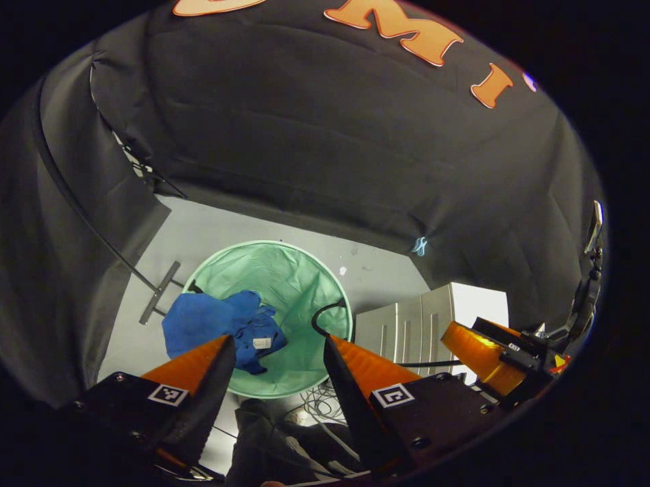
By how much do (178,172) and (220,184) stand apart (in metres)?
0.207

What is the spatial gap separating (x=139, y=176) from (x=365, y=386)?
1107mm

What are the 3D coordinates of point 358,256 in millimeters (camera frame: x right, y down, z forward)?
(177, 77, 1123)

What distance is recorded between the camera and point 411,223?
0.919 m

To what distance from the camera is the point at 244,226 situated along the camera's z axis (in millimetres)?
997

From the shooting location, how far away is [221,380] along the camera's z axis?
0.097 metres

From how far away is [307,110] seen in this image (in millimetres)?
508

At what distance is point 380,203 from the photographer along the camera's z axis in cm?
83.8

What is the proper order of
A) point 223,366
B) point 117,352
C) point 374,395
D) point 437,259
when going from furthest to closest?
point 437,259 → point 117,352 → point 223,366 → point 374,395

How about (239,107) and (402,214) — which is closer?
(239,107)

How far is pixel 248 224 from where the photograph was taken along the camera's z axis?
39.74 inches

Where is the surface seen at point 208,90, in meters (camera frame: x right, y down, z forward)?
(-0.298, -0.506, 0.399)

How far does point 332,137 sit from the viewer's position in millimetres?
595

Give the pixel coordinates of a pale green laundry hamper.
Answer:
(294, 285)

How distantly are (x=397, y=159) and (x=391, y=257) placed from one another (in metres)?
0.696

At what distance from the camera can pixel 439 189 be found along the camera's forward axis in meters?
0.708

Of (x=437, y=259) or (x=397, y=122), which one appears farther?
(x=437, y=259)

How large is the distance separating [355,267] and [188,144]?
97.8 centimetres
